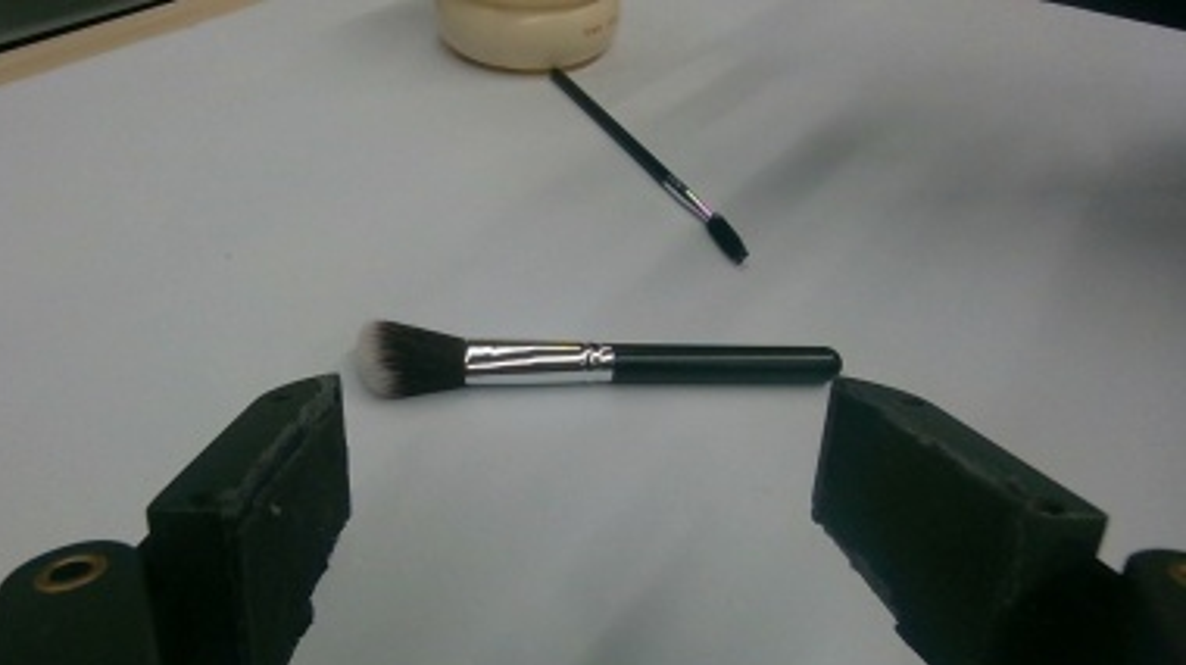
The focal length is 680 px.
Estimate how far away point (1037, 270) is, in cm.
26.6
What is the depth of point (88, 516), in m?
0.18
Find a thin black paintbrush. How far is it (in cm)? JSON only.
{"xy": [725, 235], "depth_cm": 26.5}
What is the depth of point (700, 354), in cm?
22.0
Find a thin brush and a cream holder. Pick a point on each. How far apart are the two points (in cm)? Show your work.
Thin brush: pixel (410, 360), depth ≈ 21.1 cm
Cream holder: pixel (516, 35), depth ≈ 34.5 cm
Gap across the image ≈ 17.2 cm
Depth gap = 34.5 − 21.1 = 13.4 cm
Straight-line distance = √(gap across the image² + depth gap²) = √(17.2² + 13.4²) = 21.8 cm
